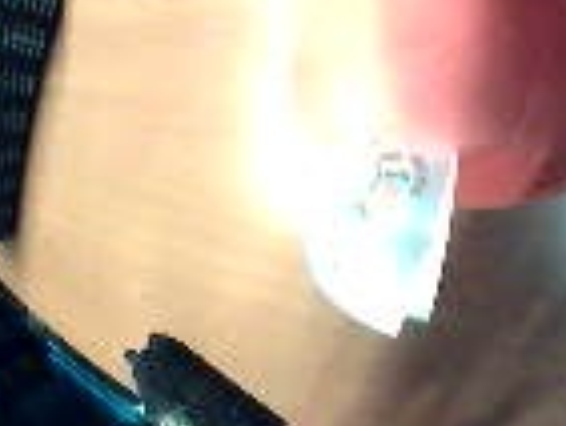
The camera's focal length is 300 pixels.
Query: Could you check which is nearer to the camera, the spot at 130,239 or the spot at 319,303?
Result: the spot at 319,303
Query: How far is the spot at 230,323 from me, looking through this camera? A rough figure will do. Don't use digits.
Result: twenty centimetres
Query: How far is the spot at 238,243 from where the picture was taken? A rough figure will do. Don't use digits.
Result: eighteen centimetres
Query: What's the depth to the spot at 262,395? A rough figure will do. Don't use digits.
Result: twenty-one centimetres
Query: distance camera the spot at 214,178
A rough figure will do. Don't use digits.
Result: eighteen centimetres
